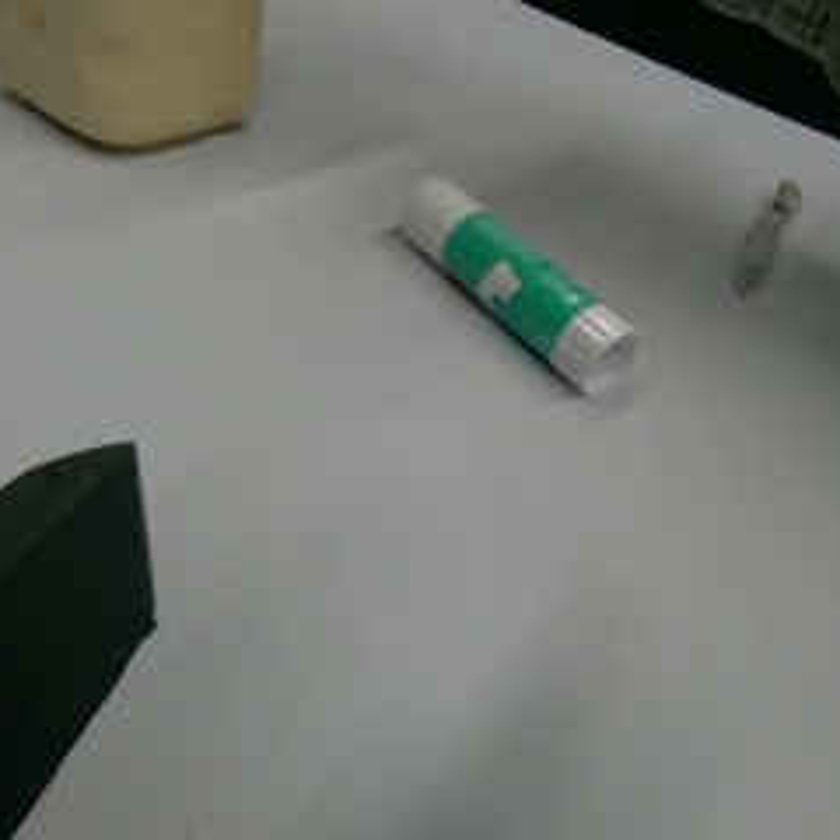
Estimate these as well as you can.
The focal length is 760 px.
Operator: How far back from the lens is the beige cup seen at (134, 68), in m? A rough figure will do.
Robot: About 0.26 m.
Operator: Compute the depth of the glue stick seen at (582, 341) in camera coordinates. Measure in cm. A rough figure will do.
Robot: Around 23 cm.
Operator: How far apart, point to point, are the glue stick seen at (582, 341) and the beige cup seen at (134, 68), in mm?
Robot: The distance is about 181 mm.
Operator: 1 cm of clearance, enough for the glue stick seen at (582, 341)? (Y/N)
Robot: N
